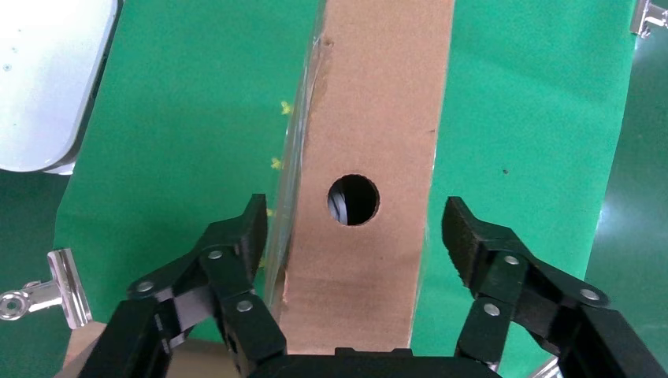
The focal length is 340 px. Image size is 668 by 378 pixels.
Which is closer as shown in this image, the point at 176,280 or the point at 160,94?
the point at 176,280

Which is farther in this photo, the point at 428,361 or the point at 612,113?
the point at 612,113

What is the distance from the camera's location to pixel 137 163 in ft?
1.168

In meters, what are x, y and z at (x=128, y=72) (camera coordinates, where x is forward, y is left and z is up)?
(0.355, 0.216, 0.126)

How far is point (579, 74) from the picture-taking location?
41.3cm

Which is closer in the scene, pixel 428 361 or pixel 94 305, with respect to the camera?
pixel 428 361

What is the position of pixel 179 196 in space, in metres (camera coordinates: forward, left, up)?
(0.360, 0.164, -0.004)

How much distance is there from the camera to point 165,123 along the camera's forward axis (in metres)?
0.359

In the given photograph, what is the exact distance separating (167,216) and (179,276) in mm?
290

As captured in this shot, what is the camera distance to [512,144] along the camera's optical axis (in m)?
0.404

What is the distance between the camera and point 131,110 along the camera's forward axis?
0.356 meters

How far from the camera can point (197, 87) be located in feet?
1.190

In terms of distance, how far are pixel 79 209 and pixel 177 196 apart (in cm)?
9.8

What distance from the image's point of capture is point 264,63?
370mm

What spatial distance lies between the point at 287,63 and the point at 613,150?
40.6 cm

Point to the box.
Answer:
[370,118]

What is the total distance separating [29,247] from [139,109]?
187 millimetres

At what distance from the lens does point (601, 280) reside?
0.418 metres
